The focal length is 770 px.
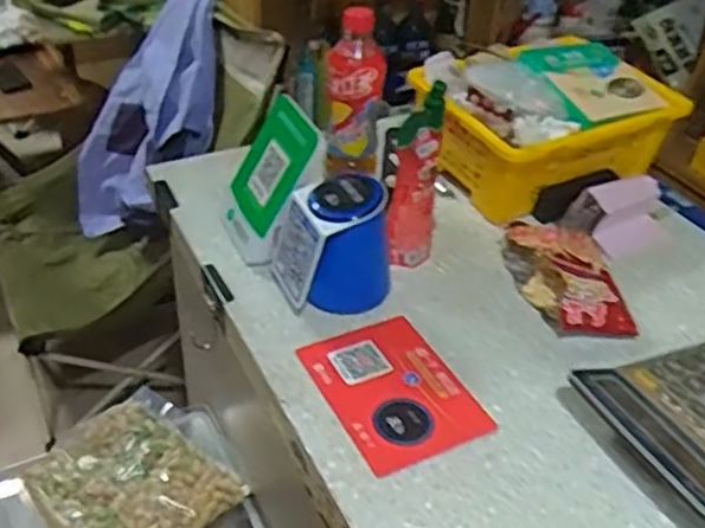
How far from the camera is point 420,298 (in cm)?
80.8

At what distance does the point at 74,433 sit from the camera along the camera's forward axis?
97.5cm

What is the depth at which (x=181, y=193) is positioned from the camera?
0.928 m

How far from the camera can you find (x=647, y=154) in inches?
38.30

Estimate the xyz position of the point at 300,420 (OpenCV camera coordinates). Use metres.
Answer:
(-0.045, 0.136, 0.662)

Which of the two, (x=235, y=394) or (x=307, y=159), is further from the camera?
(x=235, y=394)

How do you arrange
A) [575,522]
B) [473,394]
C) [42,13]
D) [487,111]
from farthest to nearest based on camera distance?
[42,13] → [487,111] → [473,394] → [575,522]

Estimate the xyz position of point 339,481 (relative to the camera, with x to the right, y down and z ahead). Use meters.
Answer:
(-0.011, 0.174, 0.613)

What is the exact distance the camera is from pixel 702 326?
2.611 feet

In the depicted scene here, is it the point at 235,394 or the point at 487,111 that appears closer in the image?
the point at 487,111

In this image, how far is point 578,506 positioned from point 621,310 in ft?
0.759

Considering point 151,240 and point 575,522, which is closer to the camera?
point 575,522

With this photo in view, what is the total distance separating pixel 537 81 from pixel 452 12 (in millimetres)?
1072

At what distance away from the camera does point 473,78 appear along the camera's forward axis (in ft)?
2.938

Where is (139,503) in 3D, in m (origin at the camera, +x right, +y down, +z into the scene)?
(-0.251, 0.282, 0.894)

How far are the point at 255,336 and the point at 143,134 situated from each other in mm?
1254

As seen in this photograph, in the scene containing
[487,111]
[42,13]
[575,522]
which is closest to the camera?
[575,522]

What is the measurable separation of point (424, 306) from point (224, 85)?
39.54 inches

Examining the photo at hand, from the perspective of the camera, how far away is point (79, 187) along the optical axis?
1.927 m

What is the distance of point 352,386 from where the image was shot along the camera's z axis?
0.699 metres

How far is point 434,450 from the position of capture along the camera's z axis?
642mm

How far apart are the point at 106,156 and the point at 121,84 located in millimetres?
200

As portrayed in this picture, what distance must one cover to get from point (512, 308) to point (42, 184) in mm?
1532
